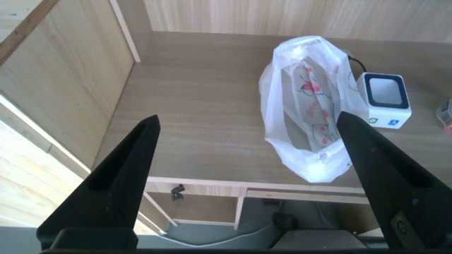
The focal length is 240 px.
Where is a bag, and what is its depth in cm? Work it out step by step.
Position in the image: (306, 106)
Opposite edges: (261, 114), (367, 104)
Size in the image = √((367 − 261)² + (114 − 104)²) = 106 px
Physical size ≈ 21.8 cm
Depth = focal length × physical size / size in the image = 240 × 21.8 / 106 = 49.4 cm
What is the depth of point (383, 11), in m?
0.60
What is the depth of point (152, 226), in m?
0.85
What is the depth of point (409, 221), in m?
0.08
